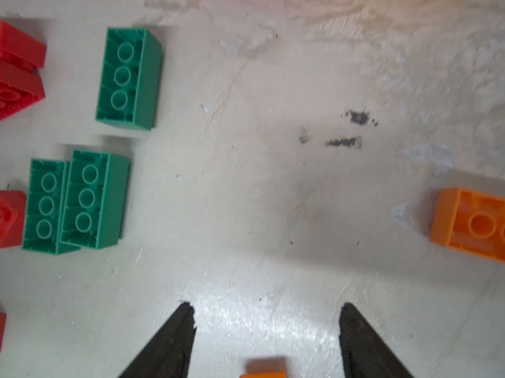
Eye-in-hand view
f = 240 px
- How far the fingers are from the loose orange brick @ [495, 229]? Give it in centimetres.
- 13.0 centimeters
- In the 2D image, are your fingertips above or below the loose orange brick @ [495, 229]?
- below
